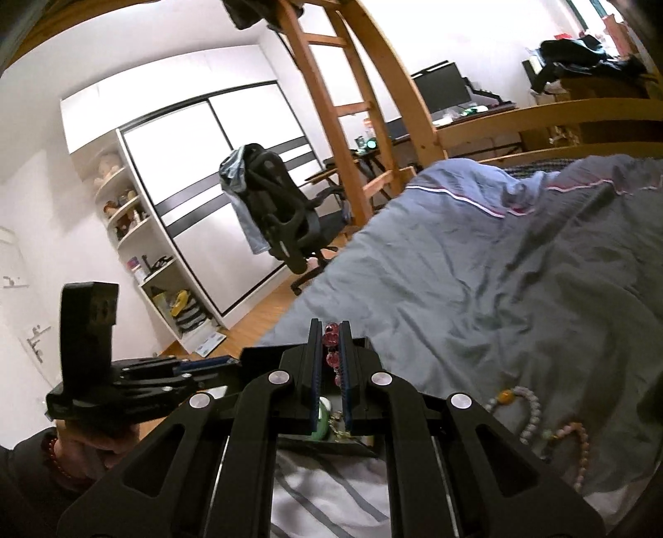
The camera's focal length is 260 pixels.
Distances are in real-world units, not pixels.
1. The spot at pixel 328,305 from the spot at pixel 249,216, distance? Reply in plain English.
The spot at pixel 328,305 and the spot at pixel 249,216 are 1.167 meters apart.
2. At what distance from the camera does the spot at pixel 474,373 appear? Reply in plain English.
The image puts the spot at pixel 474,373 at a depth of 0.215 meters.
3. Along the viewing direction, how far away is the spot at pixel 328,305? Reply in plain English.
Relative to the camera, the spot at pixel 328,305 sits at a depth of 0.399 meters.
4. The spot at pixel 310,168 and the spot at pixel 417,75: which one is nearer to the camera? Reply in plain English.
Between the spot at pixel 310,168 and the spot at pixel 417,75, the one closer to the camera is the spot at pixel 417,75.
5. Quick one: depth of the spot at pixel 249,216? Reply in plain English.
The distance from the camera to the spot at pixel 249,216 is 1.406 meters.
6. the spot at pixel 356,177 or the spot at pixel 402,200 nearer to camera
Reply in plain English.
Measured from the camera, the closer of the spot at pixel 356,177 and the spot at pixel 402,200 is the spot at pixel 402,200.
